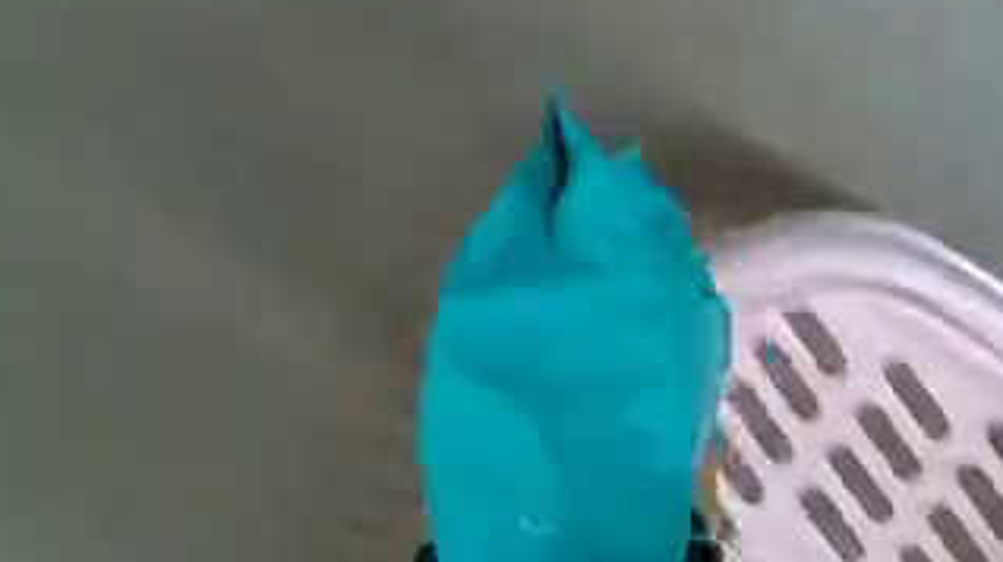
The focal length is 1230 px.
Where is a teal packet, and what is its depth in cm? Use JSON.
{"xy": [581, 336], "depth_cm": 13.0}
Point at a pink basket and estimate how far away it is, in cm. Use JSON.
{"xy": [973, 509], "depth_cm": 42.3}
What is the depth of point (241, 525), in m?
0.453
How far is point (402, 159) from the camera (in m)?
0.424
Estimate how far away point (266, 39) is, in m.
0.422
